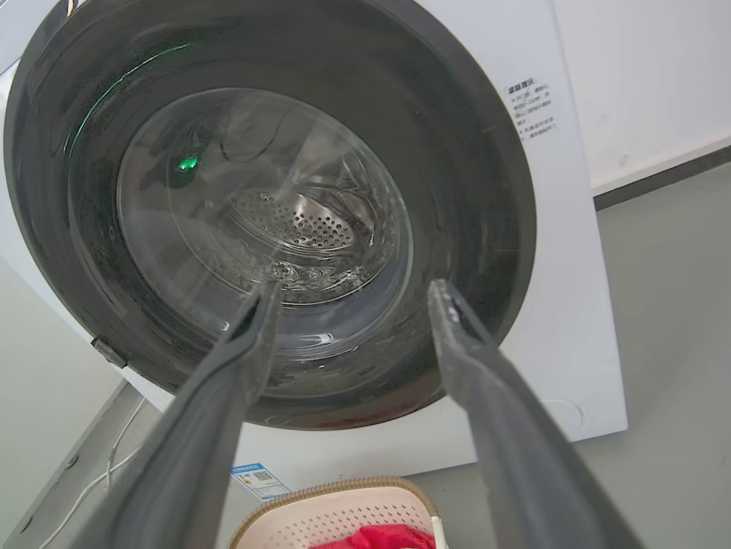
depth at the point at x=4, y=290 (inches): 40.1
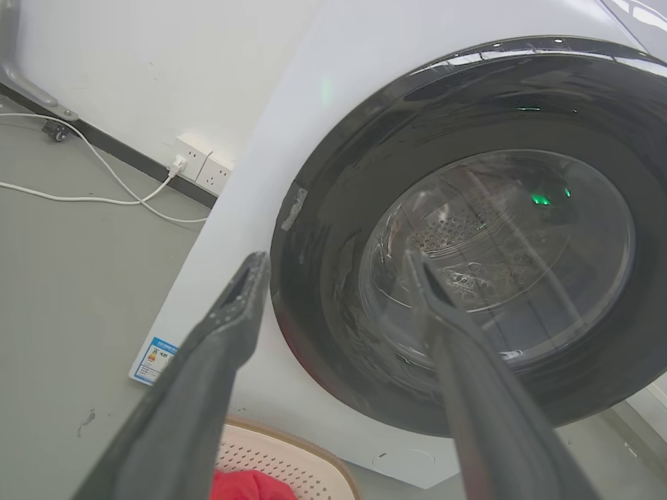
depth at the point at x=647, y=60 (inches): 10.1
